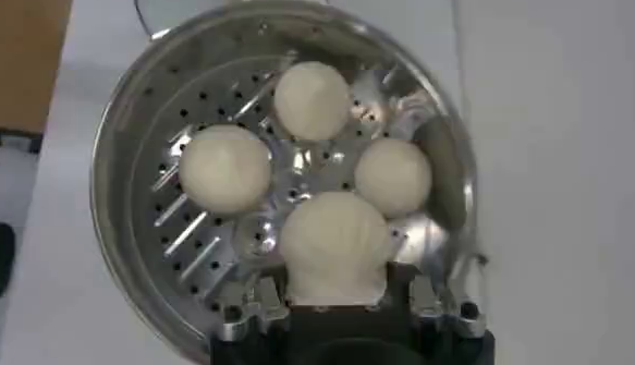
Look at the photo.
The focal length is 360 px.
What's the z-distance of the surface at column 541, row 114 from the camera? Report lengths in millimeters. 613 mm or so.
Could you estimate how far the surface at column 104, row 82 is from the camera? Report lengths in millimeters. Close to 468 mm.
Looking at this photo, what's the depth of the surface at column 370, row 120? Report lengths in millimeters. The surface at column 370, row 120 sits about 367 mm away.
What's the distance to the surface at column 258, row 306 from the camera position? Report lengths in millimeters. The camera is 136 mm from the surface at column 258, row 306.
